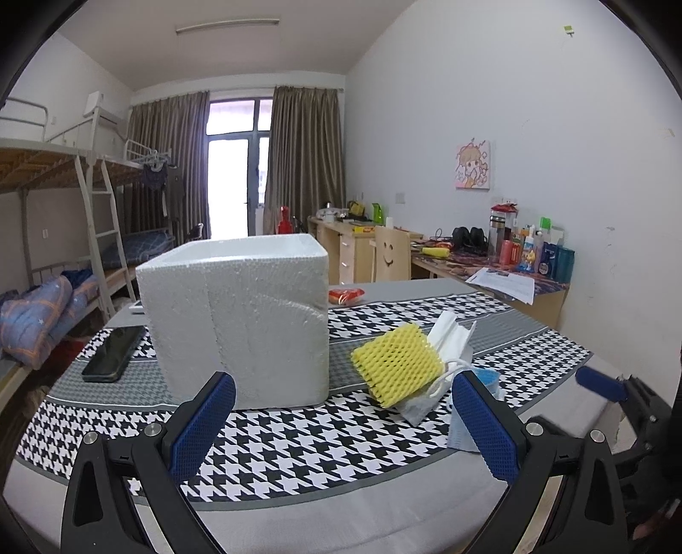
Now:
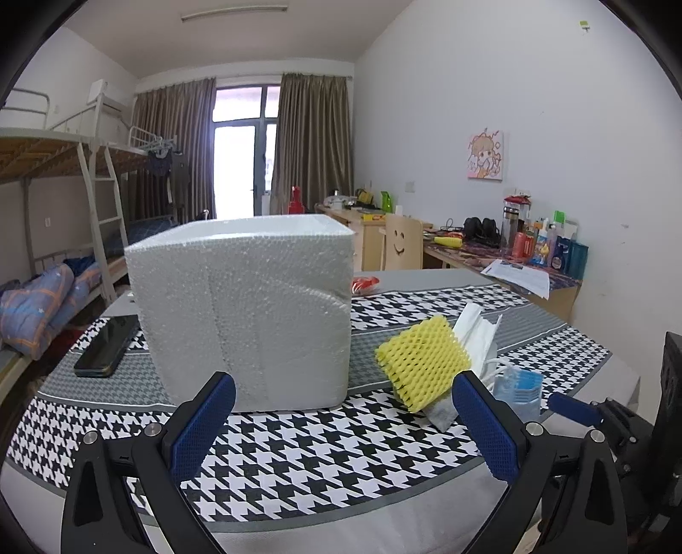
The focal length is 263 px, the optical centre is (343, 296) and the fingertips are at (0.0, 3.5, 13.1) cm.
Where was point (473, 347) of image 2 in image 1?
[448, 351]
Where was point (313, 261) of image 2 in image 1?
[293, 278]
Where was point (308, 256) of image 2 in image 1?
[289, 275]
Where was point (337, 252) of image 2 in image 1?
[313, 271]
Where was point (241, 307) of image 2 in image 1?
[236, 318]
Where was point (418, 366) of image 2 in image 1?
[390, 368]
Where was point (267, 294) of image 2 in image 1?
[256, 306]
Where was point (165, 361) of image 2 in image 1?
[170, 365]
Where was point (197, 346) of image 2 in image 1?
[198, 351]
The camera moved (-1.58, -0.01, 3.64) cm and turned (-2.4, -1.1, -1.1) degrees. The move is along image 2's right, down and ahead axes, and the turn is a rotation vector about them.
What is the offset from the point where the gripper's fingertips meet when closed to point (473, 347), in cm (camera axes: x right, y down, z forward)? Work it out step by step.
Match in image 1: (448, 351)
Lens distortion: too large to triangulate
Estimated depth: about 29.5 cm
Right of the camera: about 16.3 cm
Down from the camera: about 6.3 cm
Offset = (right, down, depth) - fingertips = (16.3, 6.3, 29.5) - (0.0, 3.5, 13.1) = (16.3, 2.8, 16.4) cm
Between the fingers? no
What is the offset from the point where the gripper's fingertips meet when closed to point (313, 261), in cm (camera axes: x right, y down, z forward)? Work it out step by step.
Match in image 1: (293, 278)
Lens distortion: small
Corrected for the turn = (293, 278) rotated by (2.4, 1.1, 1.1) degrees = (298, 266)
Shift in x = 298 - 313 = -15 px
Pixels from centre = 298 - 343 = -45 px
Depth = (focal length * move right - pixels from centre * move ahead) / shift = (263 * (-1.58) - (-45) * 3.64) / (-15) = (-415.54 - (-163.8)) / (-15) = -251.74 / (-15) = 16.8 cm
Right of the camera = (x - centre x) * depth / focal length = (313 - 343) * 16.8 / 263 = -1.9 cm
Down from the camera = (y - centre y) * depth / focal length = (261 - 296) * 16.8 / 263 = -2.2 cm
Offset = (right, down, depth) - fingertips = (-1.9, -2.2, 16.8) - (0.0, 3.5, 13.1) = (-1.9, -5.7, 3.7) cm
Between the fingers? no
